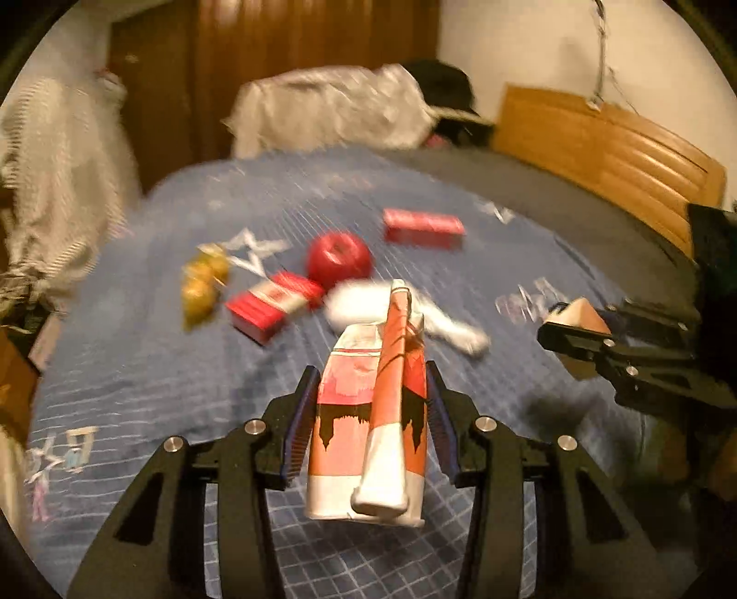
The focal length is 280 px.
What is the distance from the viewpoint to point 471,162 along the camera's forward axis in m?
1.105

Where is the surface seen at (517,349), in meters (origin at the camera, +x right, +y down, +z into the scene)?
(0.152, 0.045, 0.265)

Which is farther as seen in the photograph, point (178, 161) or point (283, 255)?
point (178, 161)

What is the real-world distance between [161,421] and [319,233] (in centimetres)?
37.0

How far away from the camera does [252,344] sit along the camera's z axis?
0.250 metres

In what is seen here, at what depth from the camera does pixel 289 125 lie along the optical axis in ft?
3.997

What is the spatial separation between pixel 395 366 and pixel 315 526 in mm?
130

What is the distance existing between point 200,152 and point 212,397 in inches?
80.62

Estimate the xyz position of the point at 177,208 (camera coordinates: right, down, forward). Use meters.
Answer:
(-0.480, -0.241, 0.545)

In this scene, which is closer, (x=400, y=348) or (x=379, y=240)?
(x=400, y=348)

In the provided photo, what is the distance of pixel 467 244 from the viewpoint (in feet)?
1.506

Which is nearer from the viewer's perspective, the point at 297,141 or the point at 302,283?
the point at 302,283

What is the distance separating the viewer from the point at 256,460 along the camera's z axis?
0.207ft

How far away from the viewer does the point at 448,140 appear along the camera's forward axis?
4.663 ft

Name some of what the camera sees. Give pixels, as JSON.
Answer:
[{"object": "crushed carton", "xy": [369, 424]}]

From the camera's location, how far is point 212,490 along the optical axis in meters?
0.132

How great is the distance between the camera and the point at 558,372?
239mm

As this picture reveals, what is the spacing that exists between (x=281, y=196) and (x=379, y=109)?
3.830 feet
